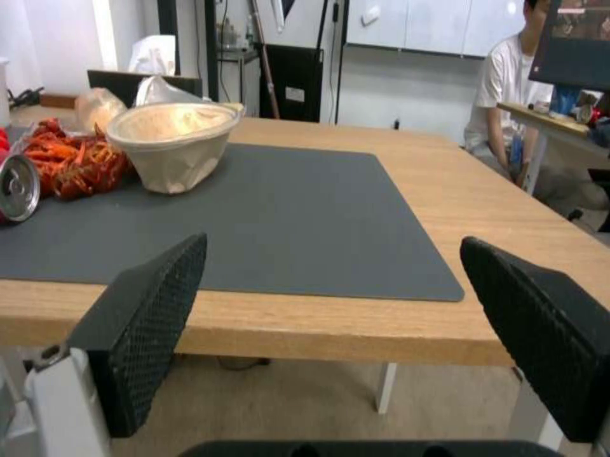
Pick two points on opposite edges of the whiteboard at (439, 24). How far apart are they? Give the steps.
Physical size ~ 48.2 cm
Edges: (406, 21), (466, 27)
Apparent size = sqrt((466 - 406)**2 + (27 - 21)**2) = 60 px
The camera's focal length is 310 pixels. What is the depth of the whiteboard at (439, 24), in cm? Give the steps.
Depth = focal length * physical size / apparent size = 310 * 48.2 / 60 = 249.0 cm
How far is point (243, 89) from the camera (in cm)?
183.2
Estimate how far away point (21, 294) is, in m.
0.248
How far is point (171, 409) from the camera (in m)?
1.045
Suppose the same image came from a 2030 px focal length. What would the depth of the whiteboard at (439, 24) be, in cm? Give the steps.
Depth = focal length * physical size / apparent size = 2030 * 48.2 / 60 = 1630.8 cm
